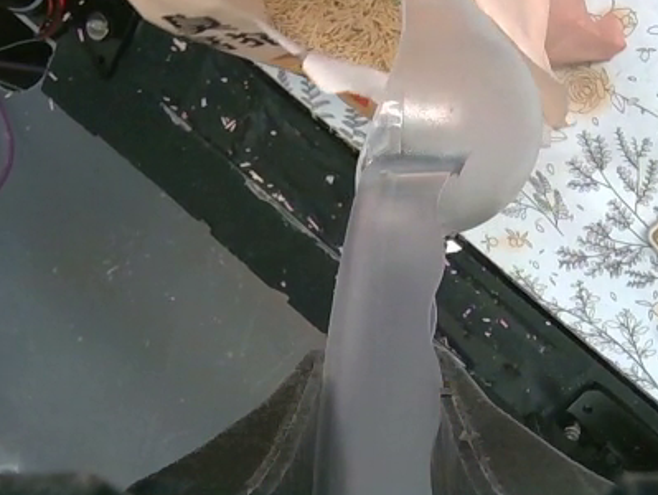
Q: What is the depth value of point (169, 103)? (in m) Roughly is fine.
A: 0.50 m
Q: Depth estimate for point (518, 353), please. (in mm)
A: 416 mm
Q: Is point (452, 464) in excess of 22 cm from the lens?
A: no
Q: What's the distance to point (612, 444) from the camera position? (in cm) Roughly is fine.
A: 39 cm
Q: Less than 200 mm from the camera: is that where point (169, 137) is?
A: no
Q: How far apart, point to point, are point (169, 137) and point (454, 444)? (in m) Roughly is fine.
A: 0.45 m
